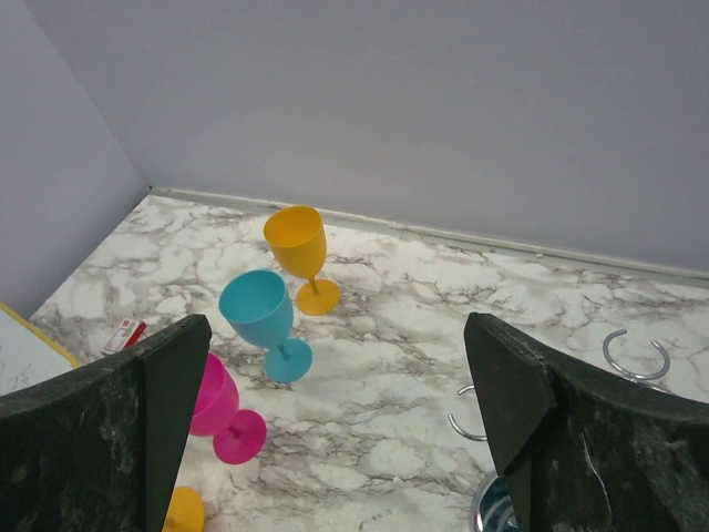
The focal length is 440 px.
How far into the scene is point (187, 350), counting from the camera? Roughly 0.131 meters from the viewpoint.
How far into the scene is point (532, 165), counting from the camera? Roughly 0.632 meters from the viewpoint.
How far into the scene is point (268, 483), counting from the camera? Roughly 0.546 meters from the viewpoint.
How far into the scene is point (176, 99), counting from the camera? Roughly 0.790 meters from the viewpoint.
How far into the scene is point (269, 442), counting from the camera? Roughly 0.580 meters from the viewpoint.
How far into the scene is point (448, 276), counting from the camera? Roughly 0.716 meters from the viewpoint.
